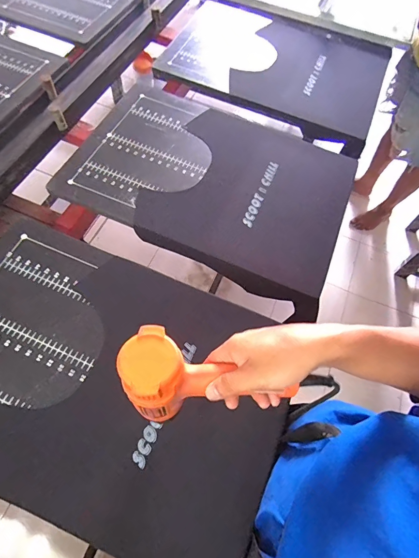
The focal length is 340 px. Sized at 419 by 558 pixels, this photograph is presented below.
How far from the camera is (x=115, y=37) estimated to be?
3.211 feet

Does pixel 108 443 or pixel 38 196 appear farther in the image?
pixel 38 196

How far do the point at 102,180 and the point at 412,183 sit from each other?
1.571 meters

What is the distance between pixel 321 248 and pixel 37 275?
56.8 centimetres

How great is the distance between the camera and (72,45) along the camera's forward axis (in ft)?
3.224

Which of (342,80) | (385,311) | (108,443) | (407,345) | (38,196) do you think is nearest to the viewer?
(407,345)

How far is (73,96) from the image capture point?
0.891 metres

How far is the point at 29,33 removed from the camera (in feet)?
3.223

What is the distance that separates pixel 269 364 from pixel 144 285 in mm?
351

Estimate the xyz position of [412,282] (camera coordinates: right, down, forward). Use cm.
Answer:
(107.6, 1.7, 182.2)

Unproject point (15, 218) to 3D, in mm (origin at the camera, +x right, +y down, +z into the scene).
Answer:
(-462, -144, 817)

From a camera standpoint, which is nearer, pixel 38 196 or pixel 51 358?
pixel 51 358

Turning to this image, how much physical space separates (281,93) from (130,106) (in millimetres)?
443

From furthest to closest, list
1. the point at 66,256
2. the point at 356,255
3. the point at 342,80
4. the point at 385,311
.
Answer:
the point at 356,255, the point at 385,311, the point at 342,80, the point at 66,256

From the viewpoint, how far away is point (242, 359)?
1.130 feet

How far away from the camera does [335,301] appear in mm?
1705

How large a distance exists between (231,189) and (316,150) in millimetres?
247

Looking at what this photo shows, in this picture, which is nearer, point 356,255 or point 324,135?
point 324,135

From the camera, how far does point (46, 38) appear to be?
980 millimetres

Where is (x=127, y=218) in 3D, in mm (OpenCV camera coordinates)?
(-167, -123, 696)

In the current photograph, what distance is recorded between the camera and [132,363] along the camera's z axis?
322 mm

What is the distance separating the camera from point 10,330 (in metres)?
0.577

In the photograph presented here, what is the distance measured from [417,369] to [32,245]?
0.640m
